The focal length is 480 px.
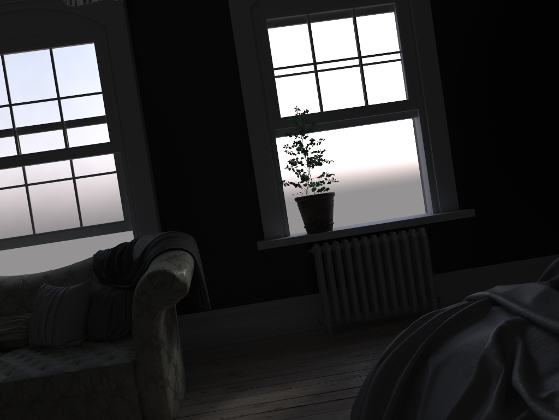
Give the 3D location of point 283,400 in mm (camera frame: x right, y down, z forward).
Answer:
(22, 1130, 3028)

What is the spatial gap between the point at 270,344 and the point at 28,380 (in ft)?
6.63

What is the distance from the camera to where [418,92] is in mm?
4515

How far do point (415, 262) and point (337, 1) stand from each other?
8.15 ft

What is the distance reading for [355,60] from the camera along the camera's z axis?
4.50 metres

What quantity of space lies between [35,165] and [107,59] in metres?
1.17

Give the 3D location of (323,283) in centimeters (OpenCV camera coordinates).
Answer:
(39, 56, 422)

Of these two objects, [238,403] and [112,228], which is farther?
[112,228]

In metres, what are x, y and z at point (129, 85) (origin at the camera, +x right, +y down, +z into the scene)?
(-1.35, -1.20, 4.33)

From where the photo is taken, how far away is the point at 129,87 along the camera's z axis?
4.33 metres

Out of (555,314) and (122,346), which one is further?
(122,346)

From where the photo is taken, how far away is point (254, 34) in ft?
14.5

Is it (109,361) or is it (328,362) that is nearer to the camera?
(109,361)

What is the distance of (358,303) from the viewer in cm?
426

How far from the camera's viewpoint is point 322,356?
377 centimetres

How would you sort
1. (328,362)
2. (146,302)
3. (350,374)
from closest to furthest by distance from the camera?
(146,302) → (350,374) → (328,362)

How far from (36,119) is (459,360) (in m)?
4.10

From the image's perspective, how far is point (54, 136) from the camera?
436 cm

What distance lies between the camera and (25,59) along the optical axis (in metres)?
4.33

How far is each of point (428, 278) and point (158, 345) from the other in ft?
8.20

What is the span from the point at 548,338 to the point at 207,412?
2140mm

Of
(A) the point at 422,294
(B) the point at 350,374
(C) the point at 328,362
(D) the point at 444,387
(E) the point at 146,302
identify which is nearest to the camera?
(D) the point at 444,387

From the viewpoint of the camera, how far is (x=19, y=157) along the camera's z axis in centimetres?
432
